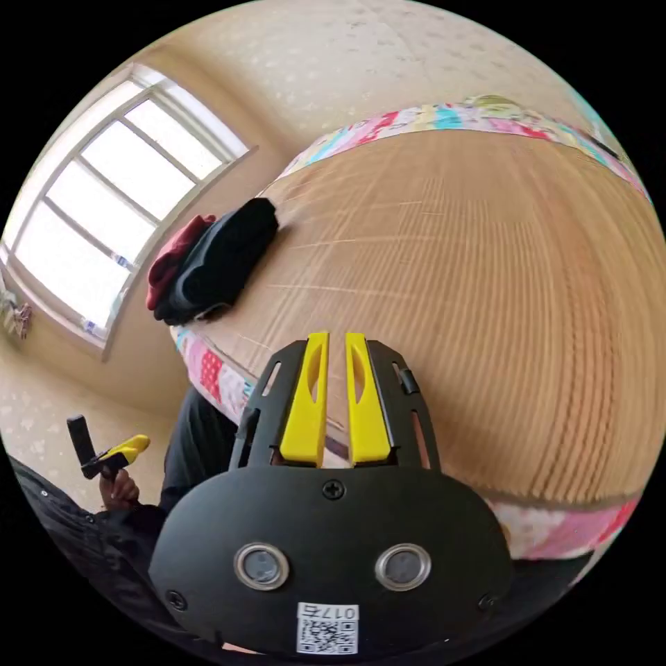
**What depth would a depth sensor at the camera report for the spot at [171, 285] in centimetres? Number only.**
43.9

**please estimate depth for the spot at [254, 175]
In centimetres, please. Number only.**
127.2

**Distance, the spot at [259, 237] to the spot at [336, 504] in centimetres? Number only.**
55.4

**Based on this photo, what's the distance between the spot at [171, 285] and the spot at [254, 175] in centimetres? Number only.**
155.0

